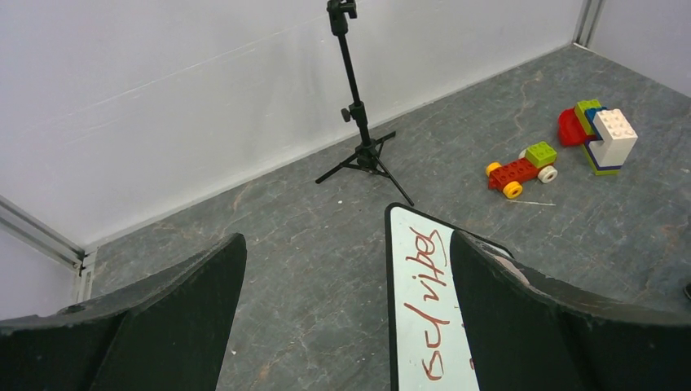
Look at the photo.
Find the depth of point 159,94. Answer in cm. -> It's roughly 56.4 cm from the lens.
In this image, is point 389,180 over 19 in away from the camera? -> yes
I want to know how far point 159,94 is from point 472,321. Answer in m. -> ~0.603 m
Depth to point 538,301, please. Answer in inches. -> 3.0 in, roughly.
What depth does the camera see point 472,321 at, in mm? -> About 119 mm.
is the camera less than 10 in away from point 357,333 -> no
